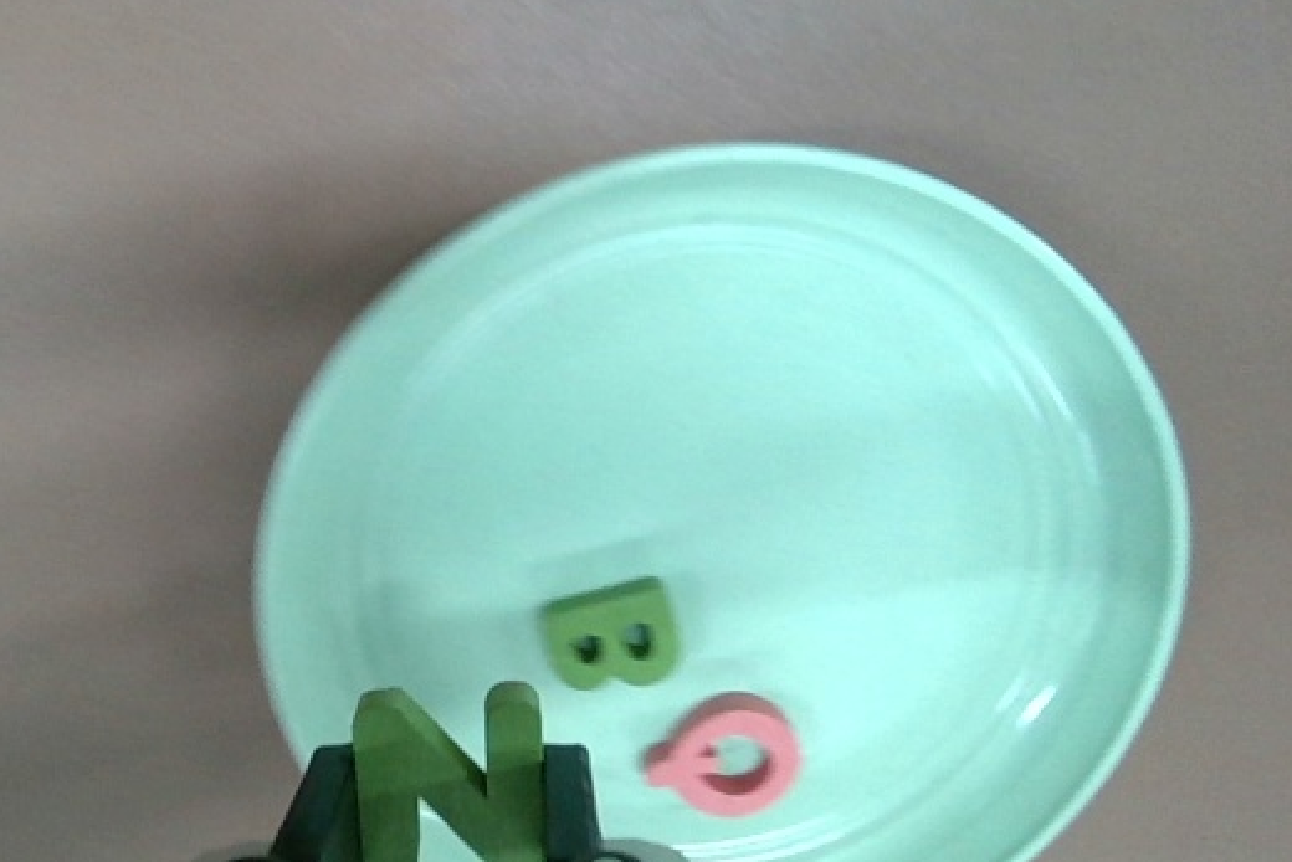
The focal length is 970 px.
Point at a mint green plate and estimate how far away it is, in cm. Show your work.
Pixel: (796, 386)
Opposite edges: (325, 369), (1169, 656)
Size in the image = sqrt((1169 - 325)**2 + (656 - 369)**2) = 891 px
Real size ~ 19.0 cm
Distance = focal length * real size / size in the image = 970 * 19.0 / 891 = 20.7 cm
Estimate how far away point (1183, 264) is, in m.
0.209
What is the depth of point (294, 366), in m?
0.218
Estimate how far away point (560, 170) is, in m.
0.205
